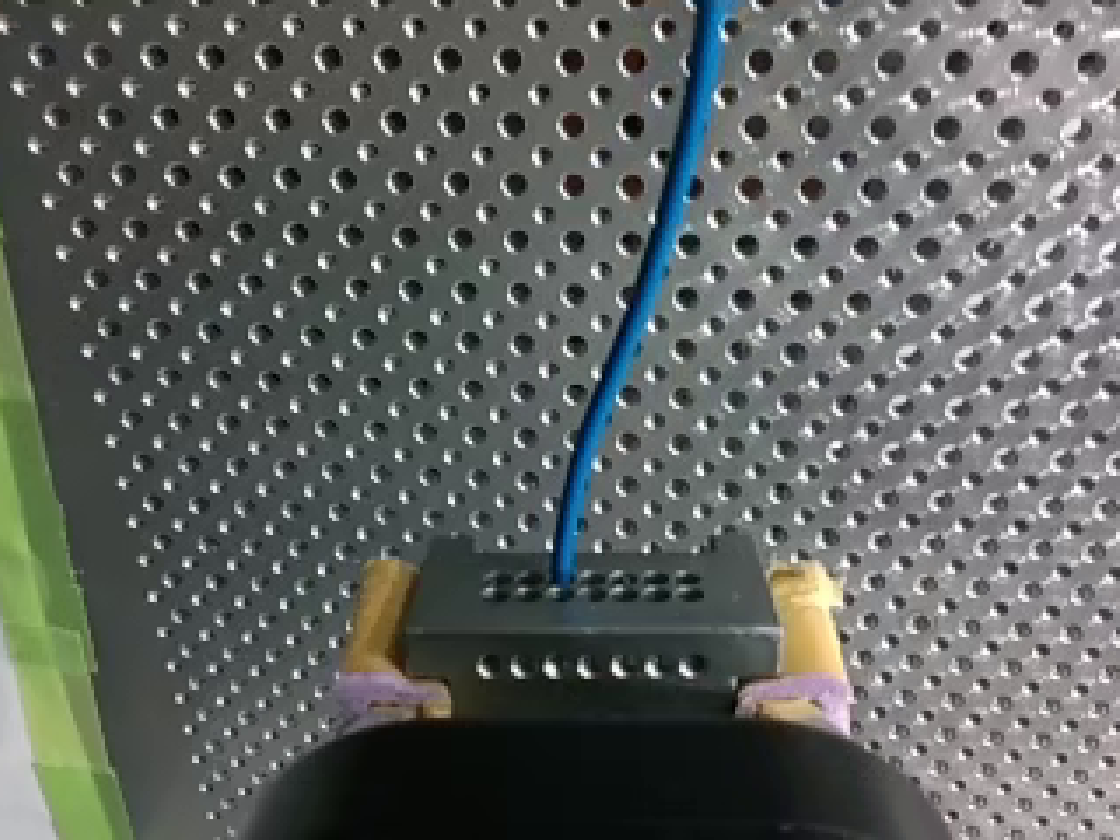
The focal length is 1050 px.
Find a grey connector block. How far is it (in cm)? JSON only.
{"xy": [642, 642], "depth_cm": 11.2}
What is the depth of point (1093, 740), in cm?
45.7
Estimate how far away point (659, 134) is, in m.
0.35
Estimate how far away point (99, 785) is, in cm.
54.0
